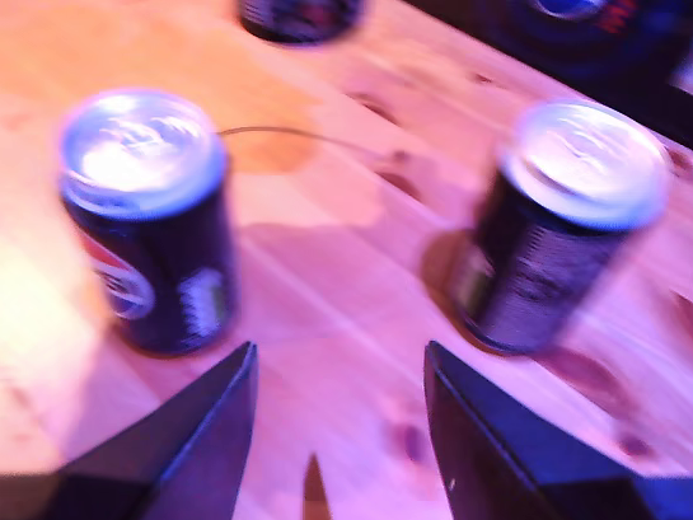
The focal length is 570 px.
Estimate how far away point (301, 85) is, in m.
0.422
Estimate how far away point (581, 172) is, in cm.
21.3
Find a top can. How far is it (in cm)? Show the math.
Location: (143, 154)
Edges: (61, 154), (225, 154)
Size in the image = 225 - 61 = 164 px
Physical size ≈ 5.7 cm
Distance from the camera = focal length × physical size / size in the image = 570 × 5.7 / 164 = 19.8 cm
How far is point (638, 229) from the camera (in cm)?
21.6
